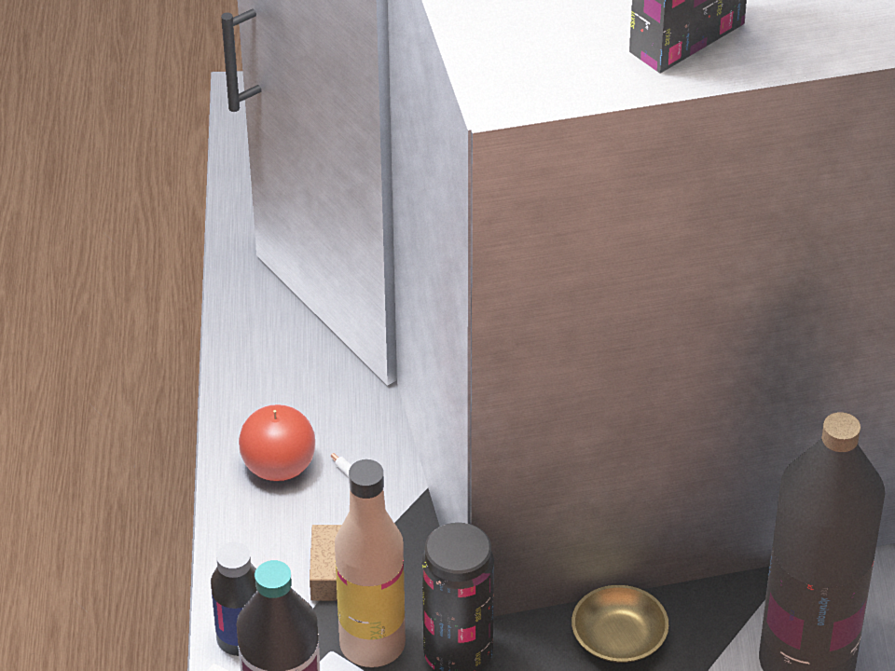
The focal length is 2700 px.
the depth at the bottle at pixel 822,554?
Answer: It's about 227 centimeters away.
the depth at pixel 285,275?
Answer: It's about 277 centimeters away.
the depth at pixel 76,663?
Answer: It's about 356 centimeters away.
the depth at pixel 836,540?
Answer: It's about 226 centimeters away.
